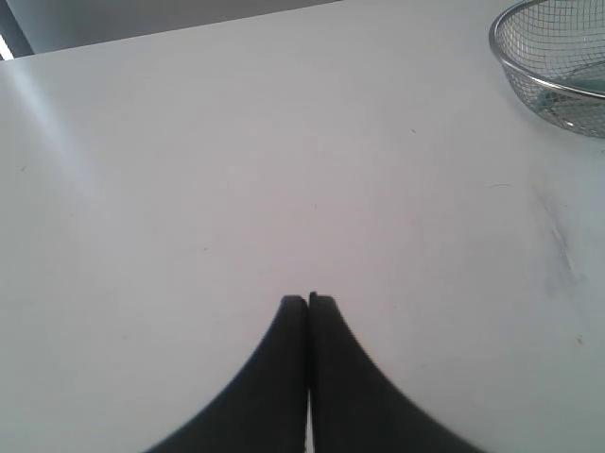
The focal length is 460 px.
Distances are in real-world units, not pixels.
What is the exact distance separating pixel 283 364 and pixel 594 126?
1.151ft

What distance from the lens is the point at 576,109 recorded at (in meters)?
0.351

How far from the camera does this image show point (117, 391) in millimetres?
249

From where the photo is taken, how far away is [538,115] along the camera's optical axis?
36.7 cm

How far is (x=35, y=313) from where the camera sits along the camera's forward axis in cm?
29.7

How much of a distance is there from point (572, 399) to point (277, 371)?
0.655ft

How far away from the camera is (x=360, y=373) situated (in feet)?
0.265

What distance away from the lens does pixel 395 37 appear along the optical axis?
0.555 metres

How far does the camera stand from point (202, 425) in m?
0.066

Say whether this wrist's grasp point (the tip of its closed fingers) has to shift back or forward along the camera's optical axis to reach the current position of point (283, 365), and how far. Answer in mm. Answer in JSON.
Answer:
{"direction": "back", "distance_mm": 36}

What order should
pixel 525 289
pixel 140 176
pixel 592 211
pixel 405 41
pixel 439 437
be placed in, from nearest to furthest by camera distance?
pixel 439 437 → pixel 525 289 → pixel 592 211 → pixel 140 176 → pixel 405 41

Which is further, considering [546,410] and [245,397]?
[546,410]

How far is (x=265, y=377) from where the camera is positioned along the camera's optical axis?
0.079m

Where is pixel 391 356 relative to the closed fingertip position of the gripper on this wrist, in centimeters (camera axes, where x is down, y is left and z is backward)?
(4.8, -4.6, -12.6)

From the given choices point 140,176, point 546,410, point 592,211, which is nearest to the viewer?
point 546,410

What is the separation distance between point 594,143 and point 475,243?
0.480ft

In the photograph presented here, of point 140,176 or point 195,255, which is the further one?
point 140,176

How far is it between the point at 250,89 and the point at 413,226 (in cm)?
26.5

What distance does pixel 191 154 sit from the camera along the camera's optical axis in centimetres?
41.9

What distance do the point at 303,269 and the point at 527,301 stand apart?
0.131 metres

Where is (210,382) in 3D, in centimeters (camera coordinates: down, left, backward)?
(9.3, 4.8, -24.6)

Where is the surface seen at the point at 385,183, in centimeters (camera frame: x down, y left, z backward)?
(-1.7, -6.5, -35.6)

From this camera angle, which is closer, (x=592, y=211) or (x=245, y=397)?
(x=245, y=397)

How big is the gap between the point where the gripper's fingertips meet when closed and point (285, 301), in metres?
0.164

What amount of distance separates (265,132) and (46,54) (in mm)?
417

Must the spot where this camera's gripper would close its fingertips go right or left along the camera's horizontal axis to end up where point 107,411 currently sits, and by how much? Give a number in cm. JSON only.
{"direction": "left", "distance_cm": 10.1}

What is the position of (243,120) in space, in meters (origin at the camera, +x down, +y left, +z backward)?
(-0.083, 0.056, -0.453)
